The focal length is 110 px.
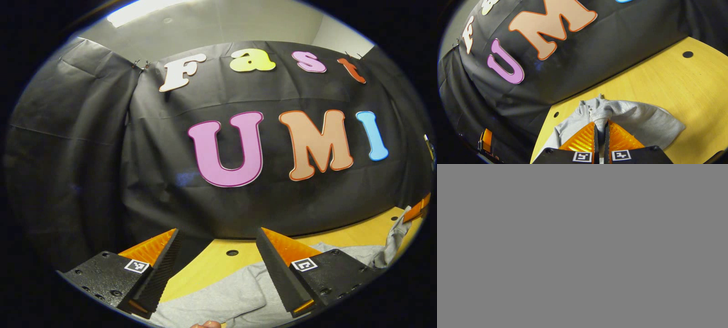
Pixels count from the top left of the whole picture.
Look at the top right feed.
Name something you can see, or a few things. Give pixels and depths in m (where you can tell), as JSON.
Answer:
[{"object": "black cloth wall", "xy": [619, 36], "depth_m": 0.448}, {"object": "garment", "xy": [646, 123]}]

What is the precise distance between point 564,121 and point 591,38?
1.635ft

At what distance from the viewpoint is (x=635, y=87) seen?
0.431 m

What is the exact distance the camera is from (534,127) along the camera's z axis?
2.848 ft

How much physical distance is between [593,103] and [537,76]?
0.385m

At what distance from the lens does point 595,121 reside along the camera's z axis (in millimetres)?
127

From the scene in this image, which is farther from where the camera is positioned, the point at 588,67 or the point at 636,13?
the point at 588,67

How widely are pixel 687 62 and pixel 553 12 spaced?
678 millimetres

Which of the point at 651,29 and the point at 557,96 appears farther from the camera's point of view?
the point at 557,96

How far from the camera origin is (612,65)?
548 mm

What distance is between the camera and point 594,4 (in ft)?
1.256

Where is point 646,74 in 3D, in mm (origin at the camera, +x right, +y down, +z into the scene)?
(297, -38, 437)

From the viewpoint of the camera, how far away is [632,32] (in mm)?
420

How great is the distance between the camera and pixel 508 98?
0.678 metres

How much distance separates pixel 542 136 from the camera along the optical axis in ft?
2.049

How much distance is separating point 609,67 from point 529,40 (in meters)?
0.468

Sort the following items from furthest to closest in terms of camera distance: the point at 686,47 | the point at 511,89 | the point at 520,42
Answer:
1. the point at 511,89
2. the point at 520,42
3. the point at 686,47

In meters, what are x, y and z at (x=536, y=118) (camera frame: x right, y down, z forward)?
(-0.407, 0.357, 0.825)
